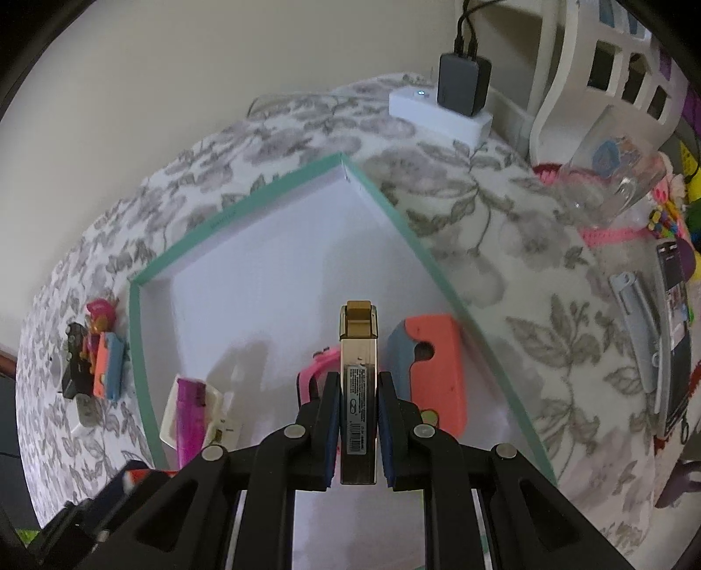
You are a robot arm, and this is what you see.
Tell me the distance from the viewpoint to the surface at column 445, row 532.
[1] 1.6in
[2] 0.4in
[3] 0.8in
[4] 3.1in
1

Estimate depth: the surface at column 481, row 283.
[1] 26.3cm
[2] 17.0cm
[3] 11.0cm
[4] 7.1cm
2

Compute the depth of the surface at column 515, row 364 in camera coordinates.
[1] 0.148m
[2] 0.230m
1

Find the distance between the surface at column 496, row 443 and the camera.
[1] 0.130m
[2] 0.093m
1

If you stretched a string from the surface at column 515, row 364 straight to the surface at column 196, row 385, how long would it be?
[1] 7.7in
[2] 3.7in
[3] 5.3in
1

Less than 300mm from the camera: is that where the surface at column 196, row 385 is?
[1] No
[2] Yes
2

